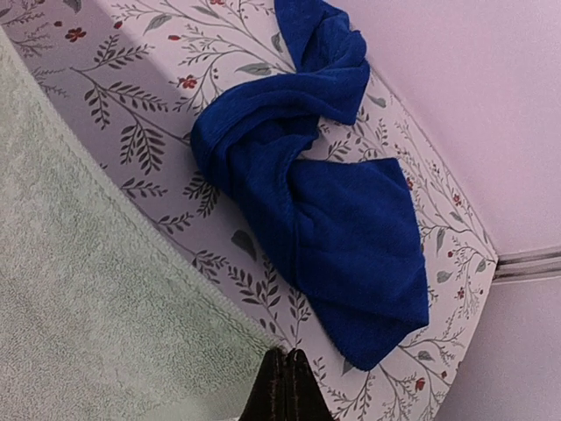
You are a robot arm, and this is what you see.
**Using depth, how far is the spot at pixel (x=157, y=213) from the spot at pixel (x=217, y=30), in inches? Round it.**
Approximately 7 in.

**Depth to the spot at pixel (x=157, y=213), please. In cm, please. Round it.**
About 18 cm.

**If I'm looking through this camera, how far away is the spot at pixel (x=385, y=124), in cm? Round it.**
Looks like 28 cm.

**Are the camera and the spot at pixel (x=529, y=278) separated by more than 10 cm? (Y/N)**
Y

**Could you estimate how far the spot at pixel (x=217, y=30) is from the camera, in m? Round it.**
0.22 m.

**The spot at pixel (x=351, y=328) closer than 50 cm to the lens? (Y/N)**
Y

